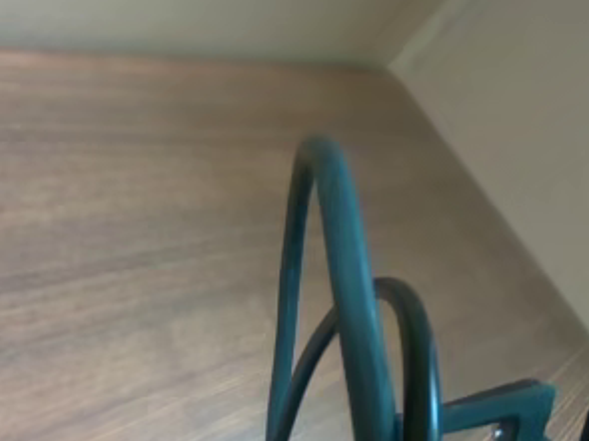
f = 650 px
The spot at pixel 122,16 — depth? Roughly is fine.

roughly 66 centimeters

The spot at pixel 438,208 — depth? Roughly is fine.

roughly 83 centimeters

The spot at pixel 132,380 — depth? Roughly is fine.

roughly 47 centimeters

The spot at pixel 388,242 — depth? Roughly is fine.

roughly 73 centimeters

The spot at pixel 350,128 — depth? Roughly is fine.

roughly 83 centimeters

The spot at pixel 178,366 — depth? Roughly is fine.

roughly 49 centimeters

